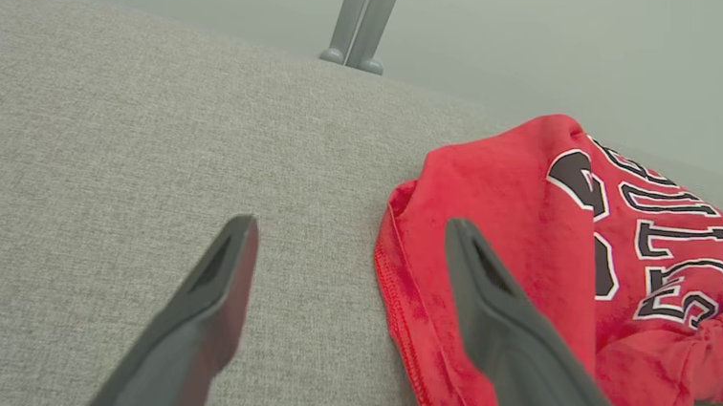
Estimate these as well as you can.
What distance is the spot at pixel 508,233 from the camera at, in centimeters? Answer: 26.3 cm
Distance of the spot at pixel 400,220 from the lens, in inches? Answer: 10.2 in
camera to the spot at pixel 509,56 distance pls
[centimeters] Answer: 79.8 cm
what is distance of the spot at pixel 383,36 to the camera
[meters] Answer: 0.750 m
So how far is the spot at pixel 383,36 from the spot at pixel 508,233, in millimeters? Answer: 565 mm
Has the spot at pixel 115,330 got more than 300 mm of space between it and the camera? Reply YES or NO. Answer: NO
